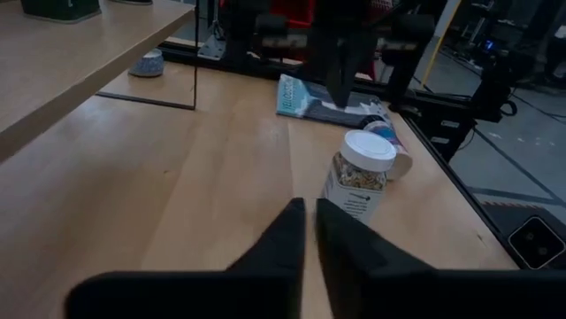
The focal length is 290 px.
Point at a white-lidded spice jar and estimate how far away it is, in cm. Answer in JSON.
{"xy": [364, 159], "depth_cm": 22.2}
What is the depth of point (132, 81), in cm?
48.7
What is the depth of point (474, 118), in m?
0.682
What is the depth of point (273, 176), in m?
0.350
